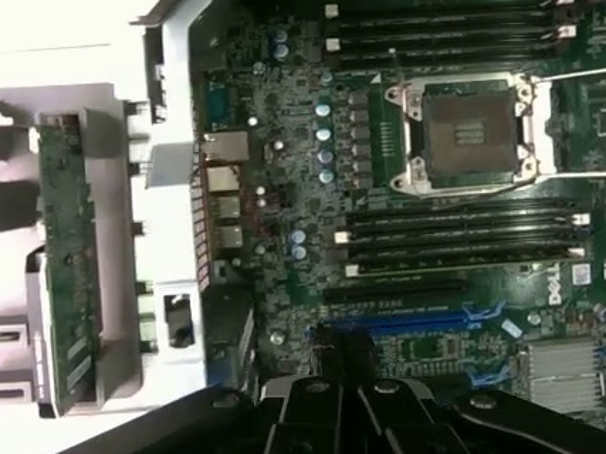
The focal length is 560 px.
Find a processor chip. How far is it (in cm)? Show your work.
Pixel: (471, 131)
Edge pixels: (425, 136), (517, 131)
Apparent size = sqrt((517 - 425)^2 + (136 - 131)^2) = 92 px
True size: about 5.8 cm
Depth = focal length * true size / apparent size = 560 * 5.8 / 92 = 35.3 cm
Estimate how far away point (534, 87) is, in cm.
34.5
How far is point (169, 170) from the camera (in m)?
0.207
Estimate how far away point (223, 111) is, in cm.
34.3
